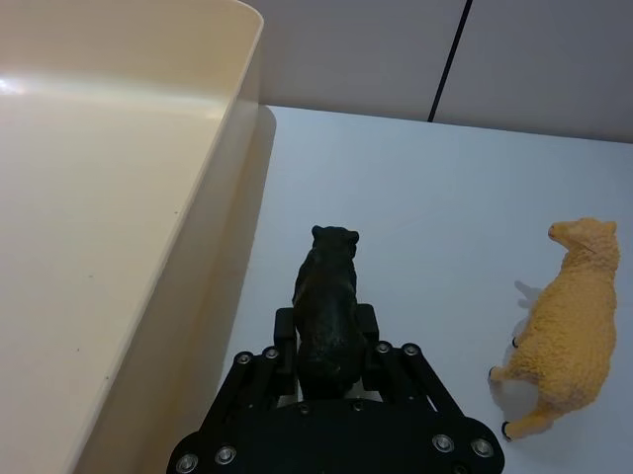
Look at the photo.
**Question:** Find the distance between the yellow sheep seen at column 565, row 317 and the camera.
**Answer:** 149 mm.

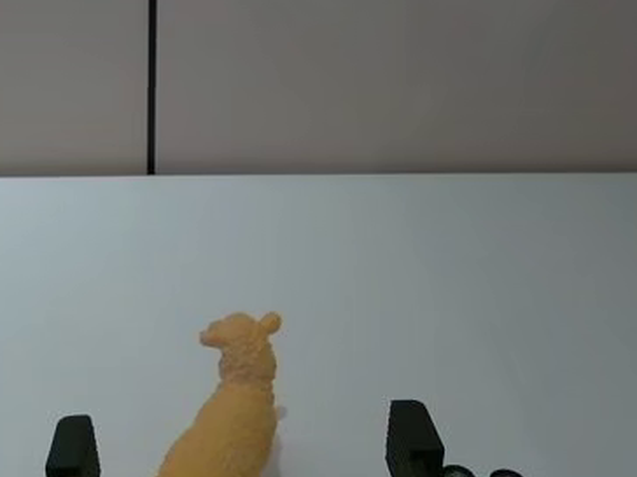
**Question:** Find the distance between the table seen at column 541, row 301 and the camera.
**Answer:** 379 mm.

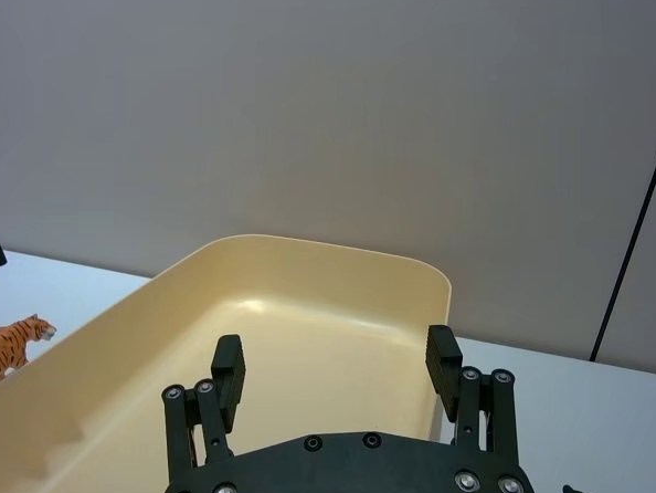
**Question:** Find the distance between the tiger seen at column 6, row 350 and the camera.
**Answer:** 352 mm.

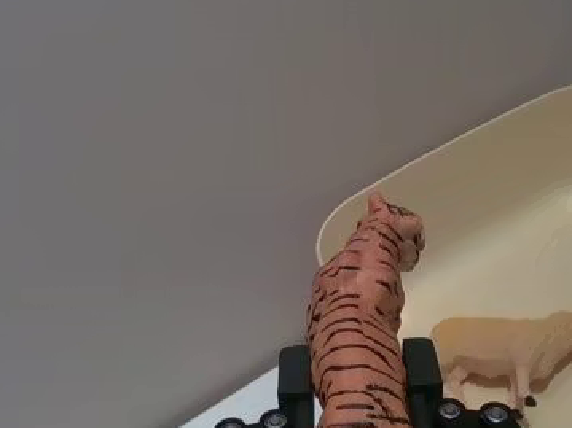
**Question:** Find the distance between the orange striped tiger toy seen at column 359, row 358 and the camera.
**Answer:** 151 mm.

